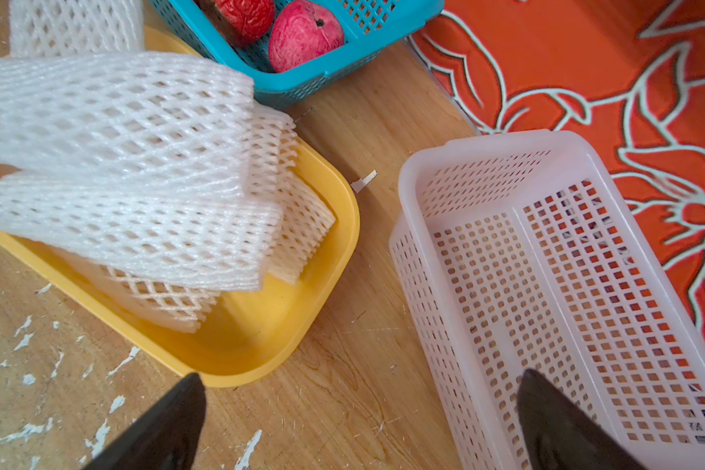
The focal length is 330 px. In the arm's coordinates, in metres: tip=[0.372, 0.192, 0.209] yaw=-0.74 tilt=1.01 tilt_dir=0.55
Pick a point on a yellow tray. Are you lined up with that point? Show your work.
Yellow tray: at (257, 358)
Going straight down, the gripper lands at: (260, 387)
Gap right in the image ≈ -0.011 m
Gap up in the image ≈ 0.015 m
Image right, in the arm's axes = (cos(yaw), sin(yaw)) = (cos(-0.74), sin(-0.74)) = (0.738, -0.674)
Image up, in the arm's axes = (-sin(yaw), cos(yaw)) = (0.674, 0.738)
Move = gap right * image right + gap up * image up = -0.011 * (0.738, -0.674) + 0.015 * (0.674, 0.738) = (0.002, 0.018) m
Goal = tip + move = (0.372, 0.192) + (0.002, 0.018) = (0.374, 0.210) m
Distance to move = sqrt(0.002^2 + 0.018^2) = 0.018 m
Lined up (within 0.02 m)? 0.018 < 0.02, so yes
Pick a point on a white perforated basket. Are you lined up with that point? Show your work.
White perforated basket: at (567, 269)
Going straight down, the gripper lands at: (260, 387)
Gap right in the image ≈ 0.330 m
Gap up in the image ≈ 0.119 m
Image right, in the arm's axes = (cos(yaw), sin(yaw)) = (cos(-0.74), sin(-0.74)) = (0.738, -0.674)
Image up, in the arm's axes = (-sin(yaw), cos(yaw)) = (0.674, 0.738)
Move = gap right * image right + gap up * image up = 0.330 * (0.738, -0.674) + 0.119 * (0.674, 0.738) = (0.324, -0.135) m
Goal = tip + move = (0.372, 0.192) + (0.324, -0.135) = (0.696, 0.057) m
Distance to move = sqrt(0.324^2 + (-0.135)^2) = 0.351 m
Lined up (within 0.02 m)? 0.351 >= 0.02, so no
